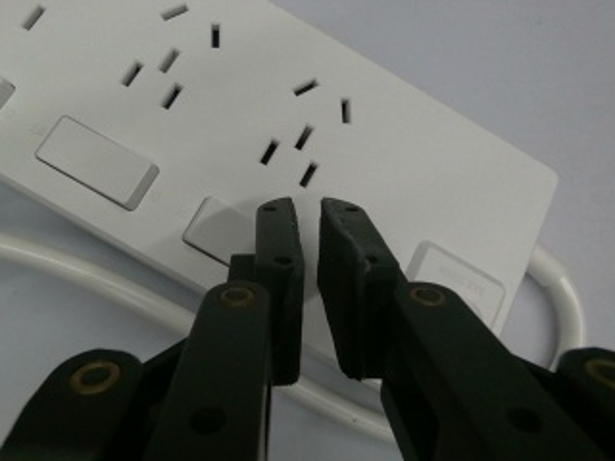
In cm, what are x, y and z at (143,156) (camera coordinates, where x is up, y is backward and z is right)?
(2.0, -10.8, -4.4)

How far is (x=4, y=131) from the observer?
4.06 inches

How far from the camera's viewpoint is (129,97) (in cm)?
11.2

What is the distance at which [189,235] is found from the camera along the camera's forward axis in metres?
0.108

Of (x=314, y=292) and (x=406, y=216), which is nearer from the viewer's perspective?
(x=314, y=292)

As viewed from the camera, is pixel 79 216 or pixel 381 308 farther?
pixel 79 216

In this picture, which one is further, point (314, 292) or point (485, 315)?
point (485, 315)

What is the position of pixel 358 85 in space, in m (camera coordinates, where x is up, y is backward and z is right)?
(0.044, -0.127, 0.015)

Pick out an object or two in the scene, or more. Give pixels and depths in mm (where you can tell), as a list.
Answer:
- white cable (64, 264)
- end rocker switch (206, 225): 109 mm
- white power strip (410, 106): 129 mm

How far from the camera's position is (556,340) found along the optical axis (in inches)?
5.99

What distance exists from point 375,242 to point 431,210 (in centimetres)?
4.9

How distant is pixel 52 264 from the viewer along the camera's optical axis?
10.3 centimetres

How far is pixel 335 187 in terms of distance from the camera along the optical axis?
0.393ft

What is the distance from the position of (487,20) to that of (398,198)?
0.100 metres

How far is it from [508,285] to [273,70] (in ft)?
0.305

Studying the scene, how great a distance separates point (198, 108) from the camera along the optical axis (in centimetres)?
11.5

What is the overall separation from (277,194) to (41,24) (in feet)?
0.266

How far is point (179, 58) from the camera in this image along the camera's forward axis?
117 millimetres
